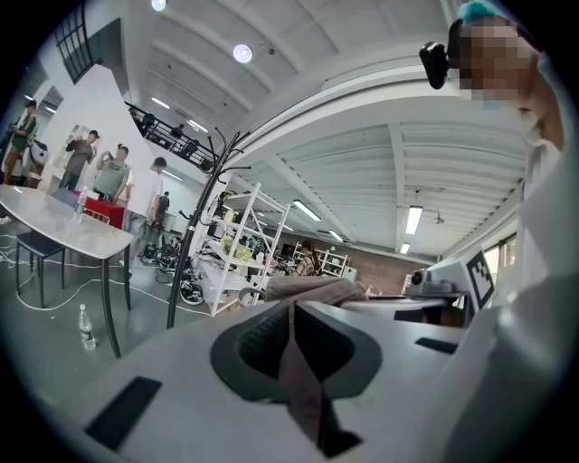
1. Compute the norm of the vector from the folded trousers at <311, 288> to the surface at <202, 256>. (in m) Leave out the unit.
2.66
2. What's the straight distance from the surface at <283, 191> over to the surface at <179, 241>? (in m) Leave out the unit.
2.95
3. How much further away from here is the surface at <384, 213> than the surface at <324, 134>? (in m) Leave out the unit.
1.59
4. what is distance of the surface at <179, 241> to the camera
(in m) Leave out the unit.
2.64
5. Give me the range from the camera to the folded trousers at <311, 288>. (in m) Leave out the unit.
0.14
